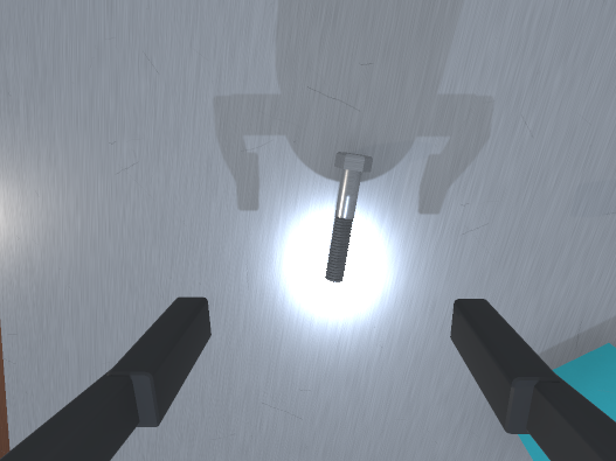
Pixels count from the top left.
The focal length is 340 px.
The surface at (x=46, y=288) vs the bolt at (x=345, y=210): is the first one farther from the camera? yep
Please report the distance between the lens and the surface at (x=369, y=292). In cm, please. approximately 18.8 cm
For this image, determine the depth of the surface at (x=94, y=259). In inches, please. approximately 7.8 in
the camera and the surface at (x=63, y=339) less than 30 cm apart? yep
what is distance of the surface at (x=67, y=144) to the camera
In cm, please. approximately 18.3 cm
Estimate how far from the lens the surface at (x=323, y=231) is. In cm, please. approximately 18.2 cm
